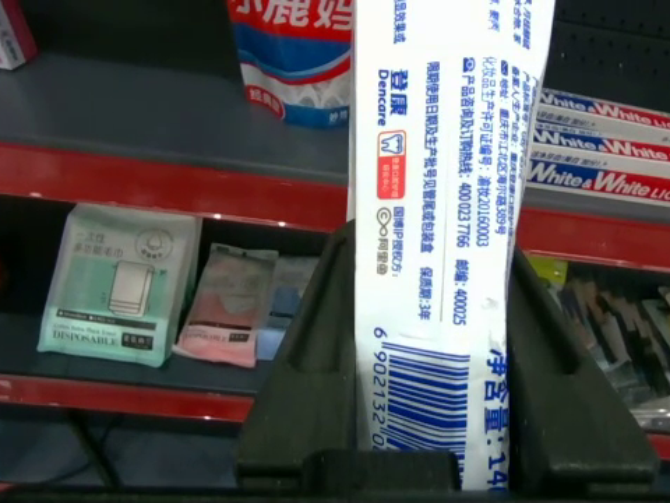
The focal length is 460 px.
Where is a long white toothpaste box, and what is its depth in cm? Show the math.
Location: (591, 162)
Edge pixels: (616, 198), (624, 140)
Span in the image = √((624 - 616)² + (198 - 140)²) = 59 px
Real span ≈ 4.9 cm
Depth = focal length × real span / span in the image = 460 × 4.9 / 59 = 38.2 cm
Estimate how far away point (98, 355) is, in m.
0.670
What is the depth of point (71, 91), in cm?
40.5
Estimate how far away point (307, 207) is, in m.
0.367
